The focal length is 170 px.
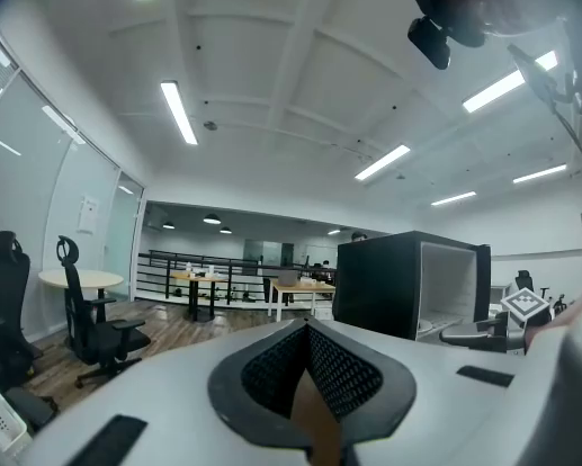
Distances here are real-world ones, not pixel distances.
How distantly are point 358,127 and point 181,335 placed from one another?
4.387 meters

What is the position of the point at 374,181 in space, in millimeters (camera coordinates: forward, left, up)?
(3999, -2136, 1340)

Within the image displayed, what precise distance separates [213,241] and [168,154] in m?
2.402

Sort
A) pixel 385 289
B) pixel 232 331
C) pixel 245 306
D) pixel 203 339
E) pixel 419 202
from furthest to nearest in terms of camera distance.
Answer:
pixel 419 202 > pixel 245 306 > pixel 232 331 > pixel 203 339 > pixel 385 289

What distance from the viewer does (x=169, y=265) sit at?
3156mm

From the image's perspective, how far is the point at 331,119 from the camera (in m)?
2.704

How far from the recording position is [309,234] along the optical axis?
195.07 inches

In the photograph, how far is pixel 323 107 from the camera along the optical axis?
2478 mm

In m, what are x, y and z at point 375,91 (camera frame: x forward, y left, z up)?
(1.961, -1.237, 2.160)

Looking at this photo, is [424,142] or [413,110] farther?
[424,142]

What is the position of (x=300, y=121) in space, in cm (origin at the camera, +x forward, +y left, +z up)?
(284.5, -14.3, 209.4)

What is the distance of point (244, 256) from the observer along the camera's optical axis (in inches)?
179.29

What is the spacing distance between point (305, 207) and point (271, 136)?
1696 mm

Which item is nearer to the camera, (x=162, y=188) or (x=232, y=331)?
(x=232, y=331)

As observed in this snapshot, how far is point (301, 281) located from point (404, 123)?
3.421 m

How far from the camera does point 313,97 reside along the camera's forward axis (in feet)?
7.602

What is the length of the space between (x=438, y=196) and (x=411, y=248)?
5.767 metres

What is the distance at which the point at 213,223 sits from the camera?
4.492 meters

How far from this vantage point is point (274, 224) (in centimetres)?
480.0

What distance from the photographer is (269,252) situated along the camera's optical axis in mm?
4688

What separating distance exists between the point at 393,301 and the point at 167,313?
11.430 ft

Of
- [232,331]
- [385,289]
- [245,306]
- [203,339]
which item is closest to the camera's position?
[385,289]

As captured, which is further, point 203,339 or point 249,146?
point 249,146
